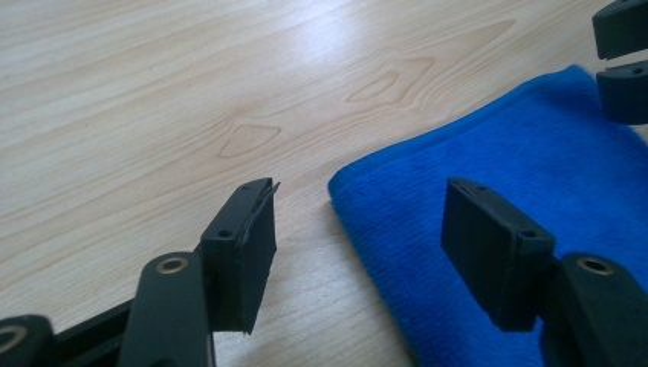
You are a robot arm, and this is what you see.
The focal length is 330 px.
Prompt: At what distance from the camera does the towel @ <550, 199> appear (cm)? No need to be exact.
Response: Roughly 13 cm

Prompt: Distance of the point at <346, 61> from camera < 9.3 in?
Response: Yes

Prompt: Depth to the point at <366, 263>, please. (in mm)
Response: Roughly 117 mm

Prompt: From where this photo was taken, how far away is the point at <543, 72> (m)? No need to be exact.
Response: Roughly 0.19 m

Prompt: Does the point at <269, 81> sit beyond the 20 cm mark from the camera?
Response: No

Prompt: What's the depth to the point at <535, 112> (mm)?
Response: Roughly 163 mm

